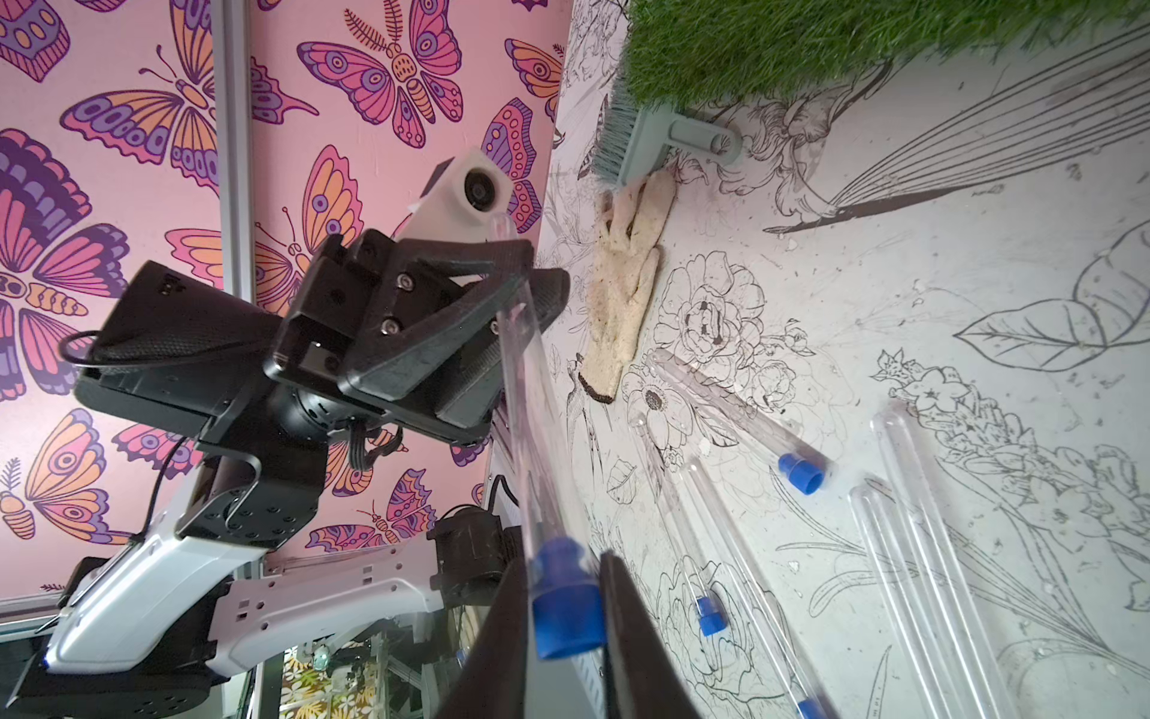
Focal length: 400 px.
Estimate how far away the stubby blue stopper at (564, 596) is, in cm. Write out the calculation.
True size ≈ 1.4 cm
Edge pixels: (532, 601), (599, 592)
Size in pixels = √((599 − 532)² + (601 − 592)²) = 68 px
Depth = focal length × true size ÷ size in pixels = 400 × 1.4 ÷ 68 = 8.2 cm
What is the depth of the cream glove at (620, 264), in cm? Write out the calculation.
True size ≈ 20.5 cm
Edge pixels: (589, 395), (641, 179)
Size in pixels = √((641 − 589)² + (395 − 179)²) = 222 px
Depth = focal length × true size ÷ size in pixels = 400 × 20.5 ÷ 222 = 36.9 cm
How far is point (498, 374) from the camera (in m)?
0.164
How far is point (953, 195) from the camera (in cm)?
18.0
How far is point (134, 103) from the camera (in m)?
0.465
